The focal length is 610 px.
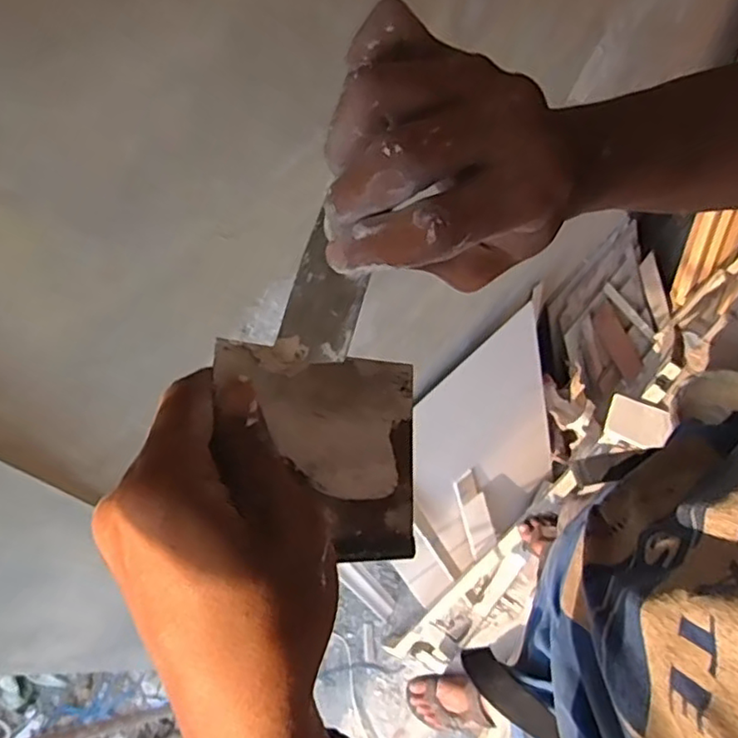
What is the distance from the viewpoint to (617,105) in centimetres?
33.9

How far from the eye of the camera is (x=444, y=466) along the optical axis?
2.762 meters

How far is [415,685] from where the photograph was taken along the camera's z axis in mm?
1407

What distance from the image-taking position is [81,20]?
1.483 ft

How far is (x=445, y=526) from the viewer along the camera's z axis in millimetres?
2563

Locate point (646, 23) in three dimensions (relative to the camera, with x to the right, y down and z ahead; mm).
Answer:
(736, -917, 1632)

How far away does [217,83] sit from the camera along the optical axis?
59.0cm

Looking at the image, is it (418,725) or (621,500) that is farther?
(418,725)

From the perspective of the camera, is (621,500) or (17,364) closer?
(621,500)

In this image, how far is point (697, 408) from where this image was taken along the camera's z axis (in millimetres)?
1554

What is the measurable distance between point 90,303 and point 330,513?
48.5cm

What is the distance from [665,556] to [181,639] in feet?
0.987

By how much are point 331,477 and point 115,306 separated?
49.7 centimetres

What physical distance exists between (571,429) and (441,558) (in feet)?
2.565

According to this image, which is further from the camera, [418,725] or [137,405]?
[418,725]

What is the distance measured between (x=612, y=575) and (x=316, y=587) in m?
0.263

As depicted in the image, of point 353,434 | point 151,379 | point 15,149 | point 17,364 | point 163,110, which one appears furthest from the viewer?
point 151,379

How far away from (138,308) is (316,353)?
53.4cm

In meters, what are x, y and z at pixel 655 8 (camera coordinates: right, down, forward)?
(0.746, -0.939, 1.602)

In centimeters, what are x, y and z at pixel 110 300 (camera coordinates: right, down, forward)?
(-28.0, -7.4, 66.6)

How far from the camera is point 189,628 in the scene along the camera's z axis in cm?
19.4

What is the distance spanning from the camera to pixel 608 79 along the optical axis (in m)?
1.542

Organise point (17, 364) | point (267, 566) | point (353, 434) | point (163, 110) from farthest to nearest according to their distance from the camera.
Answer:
point (17, 364) > point (163, 110) > point (353, 434) > point (267, 566)
